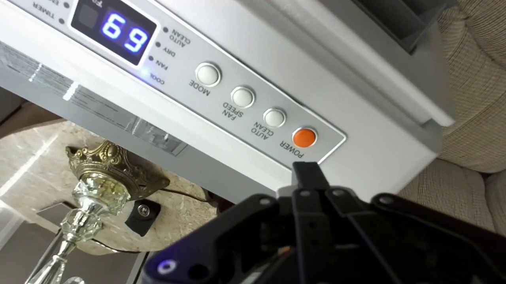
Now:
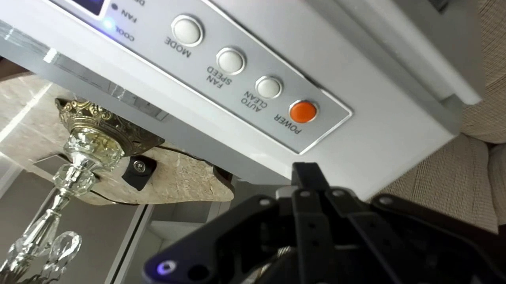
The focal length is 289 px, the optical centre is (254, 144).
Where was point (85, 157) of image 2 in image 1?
[93, 201]
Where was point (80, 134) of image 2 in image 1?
[88, 179]
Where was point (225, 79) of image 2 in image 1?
[238, 112]
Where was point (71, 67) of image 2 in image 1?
[101, 110]
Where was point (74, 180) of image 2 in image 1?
[81, 224]
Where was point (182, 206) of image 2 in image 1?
hidden
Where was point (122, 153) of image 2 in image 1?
[128, 196]
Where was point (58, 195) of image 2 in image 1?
[65, 240]
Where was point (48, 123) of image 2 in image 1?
[56, 171]
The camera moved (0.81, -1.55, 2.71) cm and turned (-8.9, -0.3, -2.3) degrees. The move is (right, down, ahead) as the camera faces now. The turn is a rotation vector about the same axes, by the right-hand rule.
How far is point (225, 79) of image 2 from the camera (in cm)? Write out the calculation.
Match in image 1: (238, 112)
Lens distortion: small
Corrected for the turn = (238, 112) rotated by (8.9, 0.3, 2.3) degrees = (241, 65)
Disparity in x = 241 - 225 = 16 px
Pixels from centre = 241 - 254 = -13 px
Depth = (focal length * move right - pixels from centre * move ahead) / disparity = (289 * 0.81 - (-13) * 2.71) / 16 = (234.09 - (-35.23)) / 16 = 269.32 / 16 = 16.8 cm
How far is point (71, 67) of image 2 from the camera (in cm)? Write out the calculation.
Match in image 1: (101, 110)
Lens distortion: small
Corrected for the turn = (101, 110) rotated by (8.9, 0.3, 2.3) degrees = (100, 57)
Disparity in x = 100 - 71 = 29 px
Pixels from centre = 100 - 254 = -154 px
Depth = (focal length * move right - pixels from centre * move ahead) / disparity = (289 * 0.81 - (-154) * 2.71) / 29 = (234.09 - (-417.34)) / 29 = 651.43 / 29 = 22.5 cm
